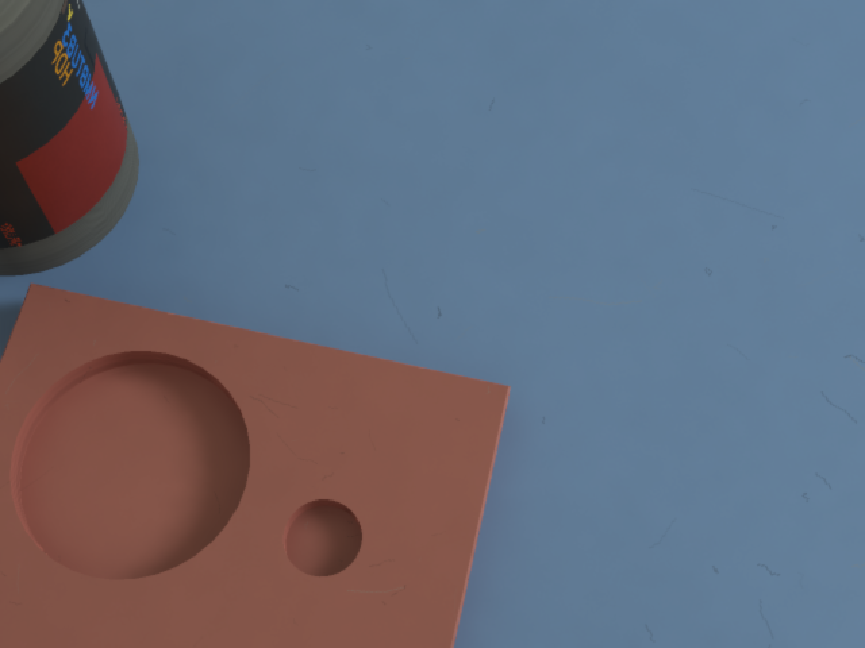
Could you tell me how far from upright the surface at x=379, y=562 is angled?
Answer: ~90 deg
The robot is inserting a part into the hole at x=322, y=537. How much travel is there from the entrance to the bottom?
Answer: ~0.5cm
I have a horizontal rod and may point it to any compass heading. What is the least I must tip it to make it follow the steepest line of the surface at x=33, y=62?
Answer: ~89 deg
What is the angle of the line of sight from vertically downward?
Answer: ~24 deg
